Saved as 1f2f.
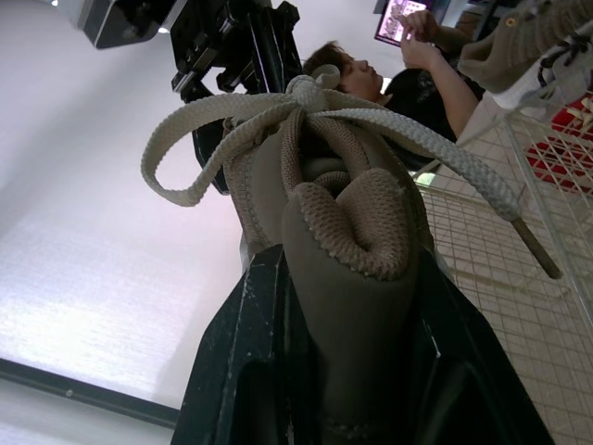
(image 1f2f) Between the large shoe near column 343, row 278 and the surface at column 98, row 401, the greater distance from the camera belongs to the surface at column 98, row 401.
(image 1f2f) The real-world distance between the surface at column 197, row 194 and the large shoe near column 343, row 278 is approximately 0.078 metres.
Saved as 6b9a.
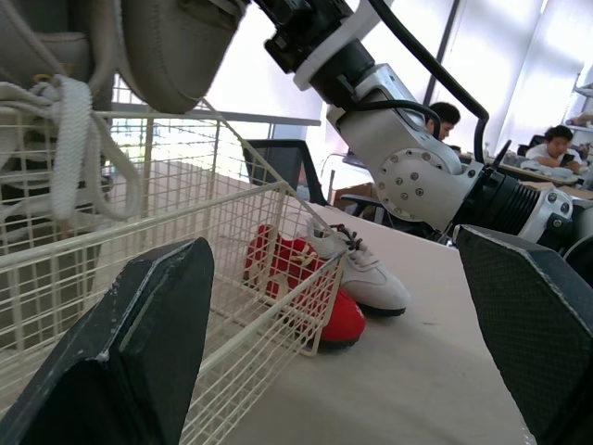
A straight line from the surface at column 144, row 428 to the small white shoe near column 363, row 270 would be 0.384 metres long.
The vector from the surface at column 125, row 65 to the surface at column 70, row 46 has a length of 0.046 metres.
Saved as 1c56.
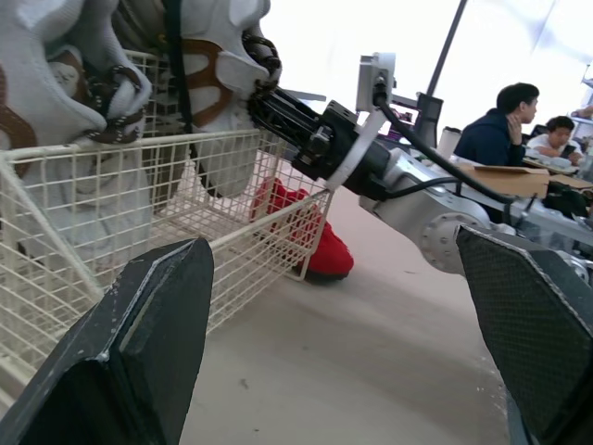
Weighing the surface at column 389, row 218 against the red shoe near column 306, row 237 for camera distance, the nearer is the surface at column 389, row 218.
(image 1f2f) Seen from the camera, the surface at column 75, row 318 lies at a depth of 0.757 metres.
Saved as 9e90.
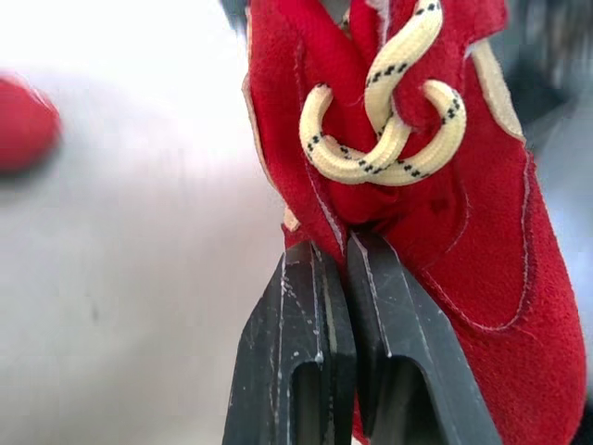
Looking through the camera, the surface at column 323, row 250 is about 0.086 metres away.
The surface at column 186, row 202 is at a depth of 0.256 metres.
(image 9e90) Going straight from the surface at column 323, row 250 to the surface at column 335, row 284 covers 0.013 metres.
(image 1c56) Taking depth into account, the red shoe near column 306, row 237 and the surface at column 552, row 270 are 0.321 metres apart.
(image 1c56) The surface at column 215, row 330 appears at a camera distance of 0.299 metres.
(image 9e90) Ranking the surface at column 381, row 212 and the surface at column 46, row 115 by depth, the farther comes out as the surface at column 46, row 115.
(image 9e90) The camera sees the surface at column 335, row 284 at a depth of 0.075 metres.
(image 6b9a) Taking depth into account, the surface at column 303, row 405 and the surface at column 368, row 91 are 0.237 metres apart.
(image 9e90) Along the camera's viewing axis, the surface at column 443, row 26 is 0.072 metres out.
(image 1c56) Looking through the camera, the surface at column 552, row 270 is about 0.068 metres away.
